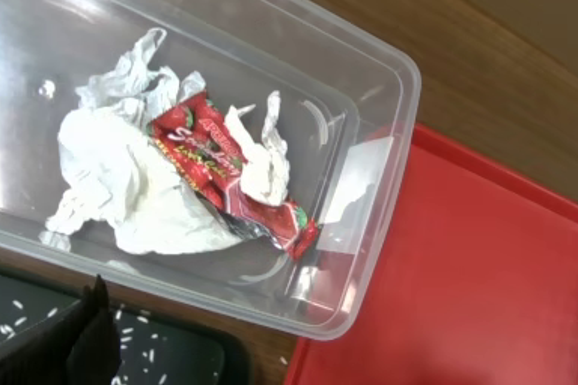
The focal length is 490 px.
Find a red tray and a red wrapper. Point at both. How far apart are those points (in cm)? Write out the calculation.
Red tray: pixel (459, 348), depth ≈ 41.1 cm
Red wrapper: pixel (194, 142), depth ≈ 33.2 cm
Offset in the image plane ≈ 26.3 cm
Depth offset = 41.1 − 33.2 = 7.9 cm
Total distance = √(offset in the image plane² + depth offset²) = √(26.3² + 7.9²) = 27.5 cm
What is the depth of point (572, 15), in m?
0.459
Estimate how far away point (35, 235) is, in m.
0.295
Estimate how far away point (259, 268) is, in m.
0.353
